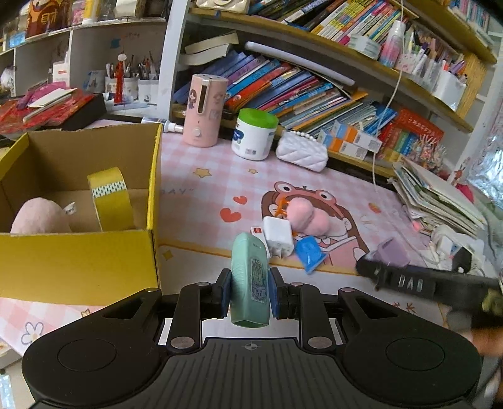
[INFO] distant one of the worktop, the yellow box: the worktop
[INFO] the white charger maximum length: 60 mm
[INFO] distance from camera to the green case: 129 mm
